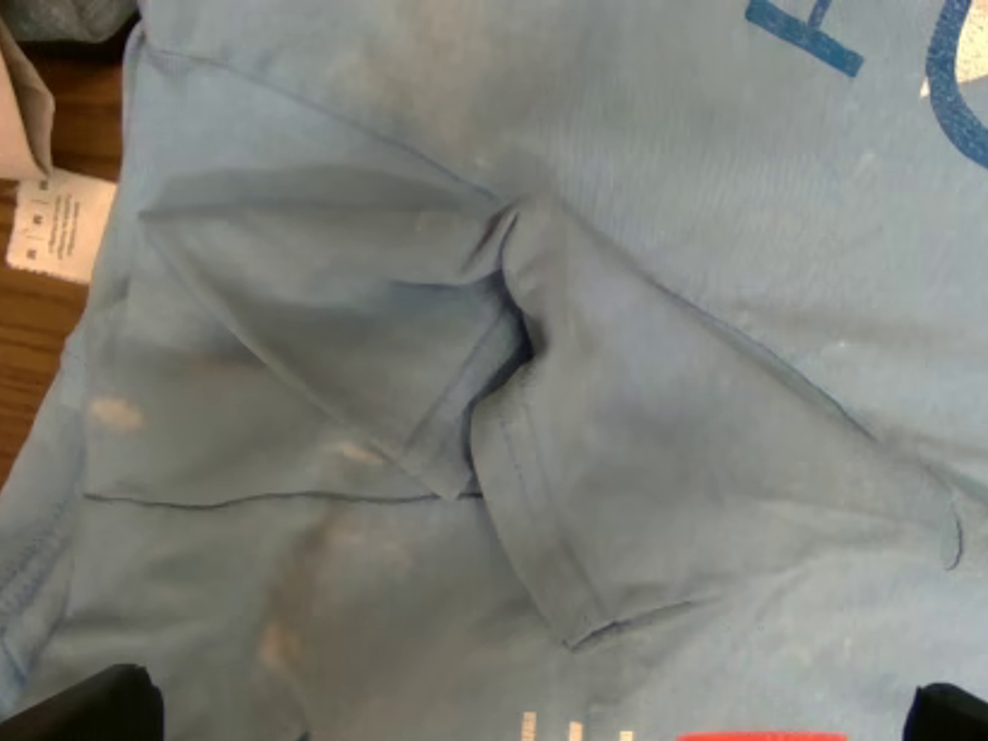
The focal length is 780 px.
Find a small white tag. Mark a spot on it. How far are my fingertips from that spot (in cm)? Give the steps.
Where the fingertips would meet: at (531, 712), depth ≈ 9.5 cm
Small white tag: at (63, 203), depth ≈ 19.7 cm
Ahead = object depth - fingertip depth = 19.7 - 9.5 = 10.2 cm
Right of the fingertips ≈ -12.0 cm
Down from the fingertips ≈ -9.3 cm
Straight-line distance = √(ahead² + right² + down²) = √(10.2² + (-12.0)² + (-9.3)²) = 18.3 cm
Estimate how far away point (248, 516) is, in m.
0.212
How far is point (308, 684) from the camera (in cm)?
22.0
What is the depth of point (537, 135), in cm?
20.0
